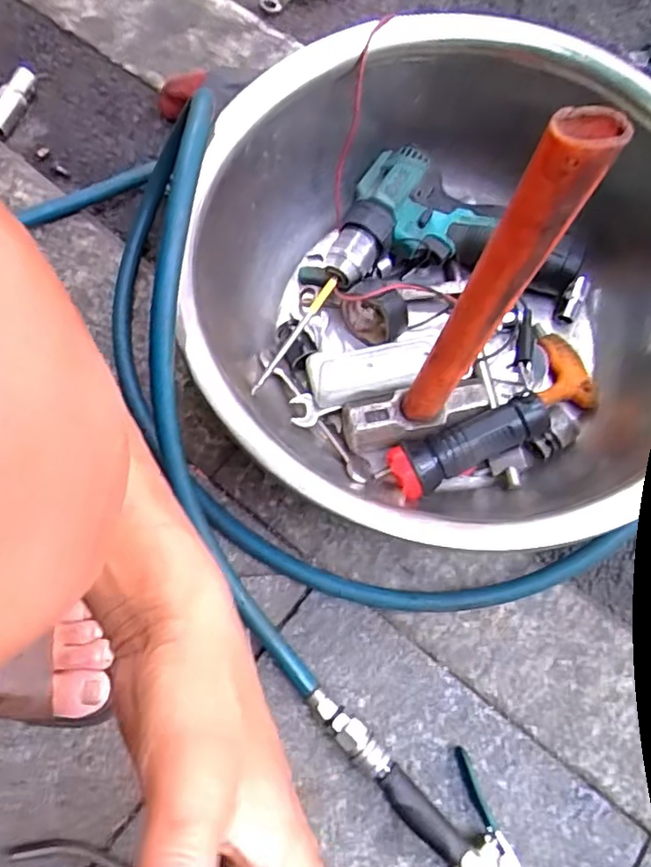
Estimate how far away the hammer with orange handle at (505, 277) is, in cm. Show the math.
Endpoints: (607, 108), (398, 414)
Real size ≈ 22.7 cm
Size in pixels = √((607 − 398)² + (414 − 108)²) = 371 px
Focal length ≈ 630 px
Depth = focal length × real size ÷ size in pixels = 630 × 22.7 ÷ 371 = 38.5 cm
